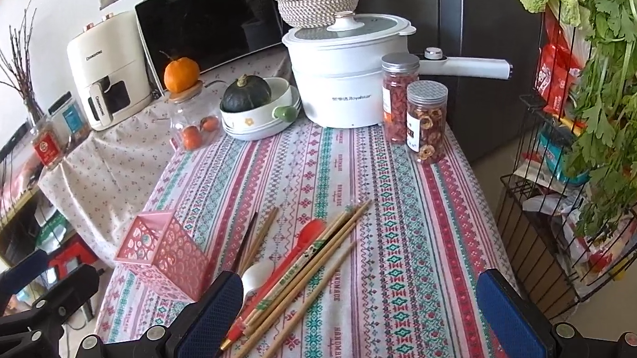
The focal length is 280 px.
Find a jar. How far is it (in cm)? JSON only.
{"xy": [426, 95], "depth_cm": 35.1}
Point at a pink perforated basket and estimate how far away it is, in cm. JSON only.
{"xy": [158, 251], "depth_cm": 23.0}
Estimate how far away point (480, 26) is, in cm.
50.7
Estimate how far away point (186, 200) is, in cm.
41.7
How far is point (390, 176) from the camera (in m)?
0.42
